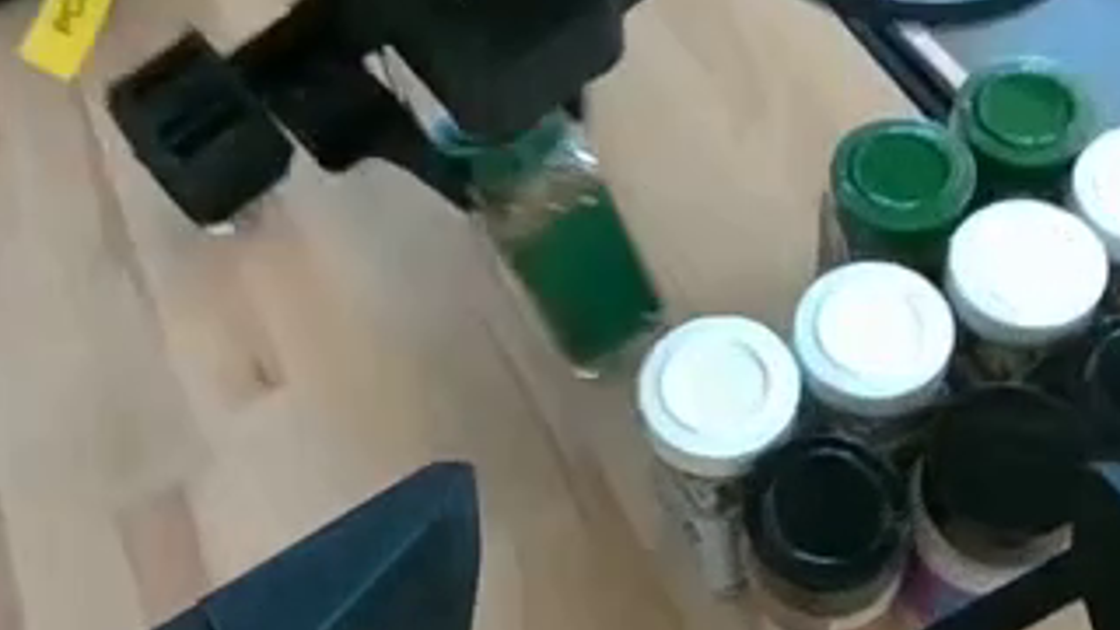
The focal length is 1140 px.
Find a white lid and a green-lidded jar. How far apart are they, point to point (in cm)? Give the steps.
White lid: at (876, 334), depth ≈ 32.0 cm
Green-lidded jar: at (901, 176), depth ≈ 34.9 cm
Difference across the image ≈ 5.0 cm
Depth difference = 34.9 - 32.0 = 2.9 cm
Total distance = √(difference across the image² + depth difference²) = √(5.0² + 2.9²) = 5.8 cm
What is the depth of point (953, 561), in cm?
30.5
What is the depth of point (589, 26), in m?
0.270
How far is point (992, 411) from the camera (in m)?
0.300
